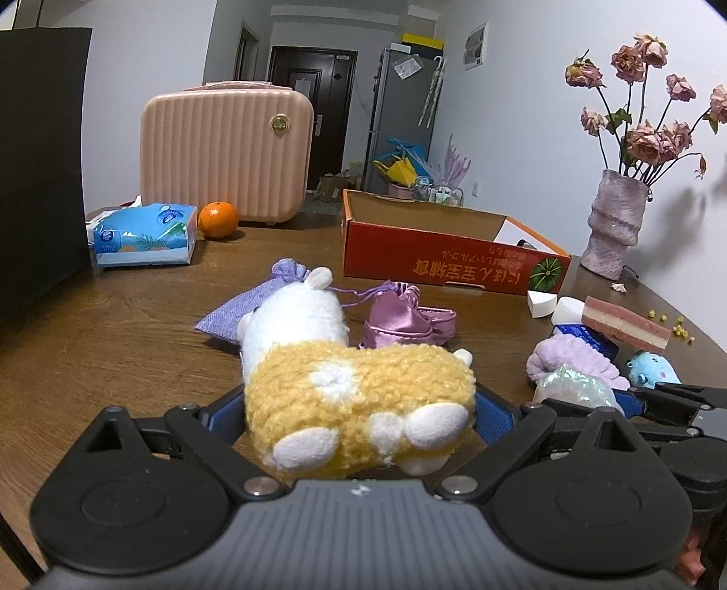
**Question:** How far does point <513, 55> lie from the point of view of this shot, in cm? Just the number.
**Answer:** 134.9

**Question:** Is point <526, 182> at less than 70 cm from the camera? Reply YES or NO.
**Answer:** NO.

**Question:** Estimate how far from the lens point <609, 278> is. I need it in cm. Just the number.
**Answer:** 63.8

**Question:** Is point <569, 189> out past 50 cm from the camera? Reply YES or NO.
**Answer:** YES.

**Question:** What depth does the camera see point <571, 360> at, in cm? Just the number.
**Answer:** 23.8

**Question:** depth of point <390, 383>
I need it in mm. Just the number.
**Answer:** 120

